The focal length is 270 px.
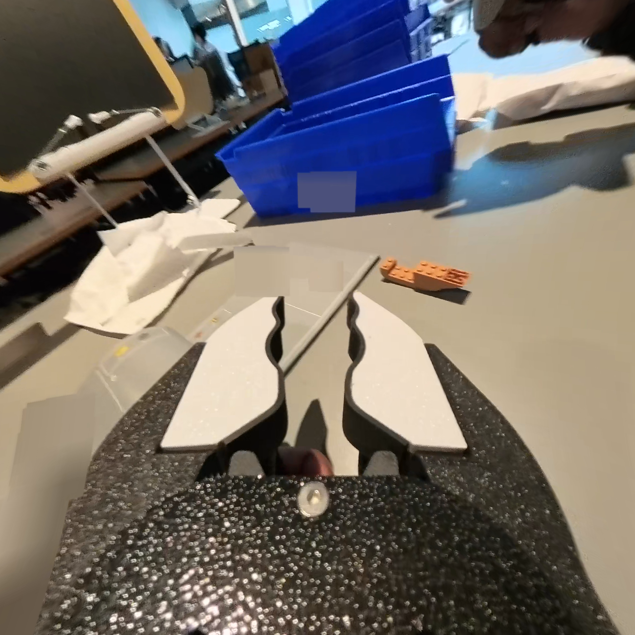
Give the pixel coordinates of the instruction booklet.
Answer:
[309,275]

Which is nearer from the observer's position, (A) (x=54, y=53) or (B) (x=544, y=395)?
(B) (x=544, y=395)

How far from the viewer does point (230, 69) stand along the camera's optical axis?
2453 mm

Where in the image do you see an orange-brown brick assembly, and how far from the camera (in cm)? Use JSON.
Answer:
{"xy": [426, 275], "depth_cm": 21.5}

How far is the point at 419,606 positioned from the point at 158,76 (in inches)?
26.55

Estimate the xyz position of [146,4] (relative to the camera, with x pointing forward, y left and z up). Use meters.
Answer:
(4.652, 2.989, 5.472)

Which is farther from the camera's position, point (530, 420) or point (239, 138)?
point (239, 138)

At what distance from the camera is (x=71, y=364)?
12.22 inches

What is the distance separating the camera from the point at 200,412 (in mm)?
69

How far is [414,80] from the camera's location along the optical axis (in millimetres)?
394

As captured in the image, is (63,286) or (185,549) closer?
(185,549)

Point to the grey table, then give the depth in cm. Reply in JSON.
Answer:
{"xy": [515, 343], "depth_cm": 17.5}

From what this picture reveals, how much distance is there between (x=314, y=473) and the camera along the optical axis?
0.514 ft

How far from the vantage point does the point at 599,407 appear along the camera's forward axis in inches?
5.49

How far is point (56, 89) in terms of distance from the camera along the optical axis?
0.383 m

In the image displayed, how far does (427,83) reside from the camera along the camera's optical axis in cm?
38.7

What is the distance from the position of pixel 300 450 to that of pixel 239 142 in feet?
1.415

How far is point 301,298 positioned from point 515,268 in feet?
0.606

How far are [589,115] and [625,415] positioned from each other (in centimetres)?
42.7

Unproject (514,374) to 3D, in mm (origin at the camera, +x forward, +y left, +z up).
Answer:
(163, -120, -35)
